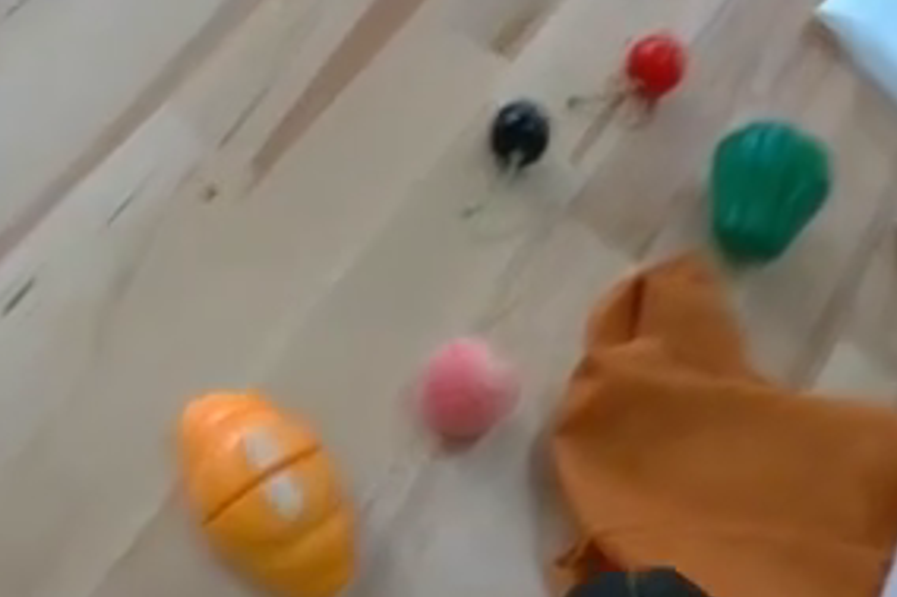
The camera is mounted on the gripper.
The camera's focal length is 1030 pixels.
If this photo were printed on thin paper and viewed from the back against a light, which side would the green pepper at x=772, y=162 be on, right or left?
Left

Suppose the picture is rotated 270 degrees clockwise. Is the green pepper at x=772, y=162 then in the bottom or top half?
Top

